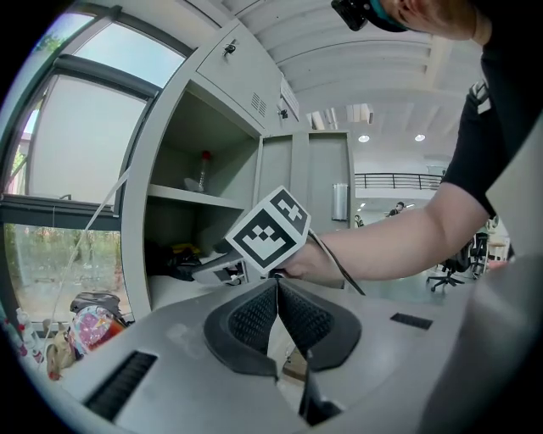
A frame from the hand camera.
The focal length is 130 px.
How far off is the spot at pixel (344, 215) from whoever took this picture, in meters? 0.277 meters
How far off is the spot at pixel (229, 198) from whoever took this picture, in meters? 0.431 meters
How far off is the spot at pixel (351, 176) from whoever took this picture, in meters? 0.274 meters
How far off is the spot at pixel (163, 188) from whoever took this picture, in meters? 0.191 meters
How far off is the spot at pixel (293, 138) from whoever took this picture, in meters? 0.319 meters
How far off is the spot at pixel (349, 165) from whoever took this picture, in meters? 0.278 meters
